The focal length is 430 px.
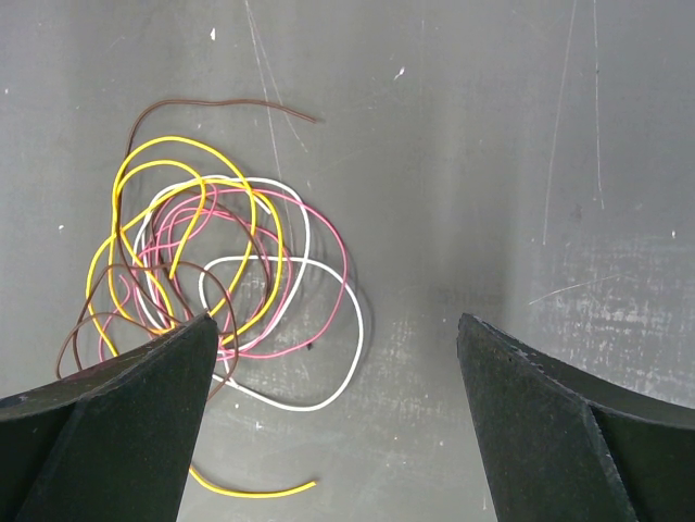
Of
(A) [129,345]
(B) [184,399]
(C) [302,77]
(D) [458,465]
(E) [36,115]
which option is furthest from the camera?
(E) [36,115]

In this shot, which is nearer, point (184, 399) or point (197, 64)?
point (184, 399)

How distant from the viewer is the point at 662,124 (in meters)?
0.174

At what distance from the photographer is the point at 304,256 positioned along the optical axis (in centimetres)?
22.3

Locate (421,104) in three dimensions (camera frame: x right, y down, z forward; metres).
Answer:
(0.036, -0.077, 0.205)

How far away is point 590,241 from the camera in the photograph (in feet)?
0.602

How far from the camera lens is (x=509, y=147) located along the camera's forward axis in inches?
7.59

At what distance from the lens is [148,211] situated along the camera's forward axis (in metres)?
0.246

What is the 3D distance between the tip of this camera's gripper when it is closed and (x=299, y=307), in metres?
0.082

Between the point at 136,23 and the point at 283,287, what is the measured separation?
188 millimetres

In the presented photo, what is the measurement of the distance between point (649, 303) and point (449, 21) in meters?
0.155

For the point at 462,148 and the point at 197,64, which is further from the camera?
the point at 197,64

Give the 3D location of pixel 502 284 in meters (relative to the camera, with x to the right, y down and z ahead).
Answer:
(0.071, 0.009, 0.196)

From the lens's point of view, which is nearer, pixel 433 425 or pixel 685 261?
pixel 685 261

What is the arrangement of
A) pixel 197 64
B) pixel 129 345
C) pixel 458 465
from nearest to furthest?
pixel 458 465 → pixel 197 64 → pixel 129 345

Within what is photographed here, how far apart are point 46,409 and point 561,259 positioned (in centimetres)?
18.9

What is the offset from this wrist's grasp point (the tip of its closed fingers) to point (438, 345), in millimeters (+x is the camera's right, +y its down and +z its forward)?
(48, 19, 56)

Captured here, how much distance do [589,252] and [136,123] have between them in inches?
10.21

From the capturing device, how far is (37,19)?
282 millimetres

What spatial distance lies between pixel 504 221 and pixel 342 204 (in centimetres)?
7.9

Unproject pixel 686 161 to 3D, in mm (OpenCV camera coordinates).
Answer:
(139, -42, 172)

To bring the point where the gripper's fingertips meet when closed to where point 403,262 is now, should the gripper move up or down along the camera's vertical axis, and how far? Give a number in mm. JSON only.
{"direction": "up", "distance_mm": 21}

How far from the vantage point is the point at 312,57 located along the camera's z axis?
22.2cm

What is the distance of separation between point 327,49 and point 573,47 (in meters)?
0.116

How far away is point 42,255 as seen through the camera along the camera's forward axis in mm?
286

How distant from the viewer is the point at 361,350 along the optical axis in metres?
0.217

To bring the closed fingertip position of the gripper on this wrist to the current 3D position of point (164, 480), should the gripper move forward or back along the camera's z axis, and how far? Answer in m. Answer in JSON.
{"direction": "back", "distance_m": 0.046}
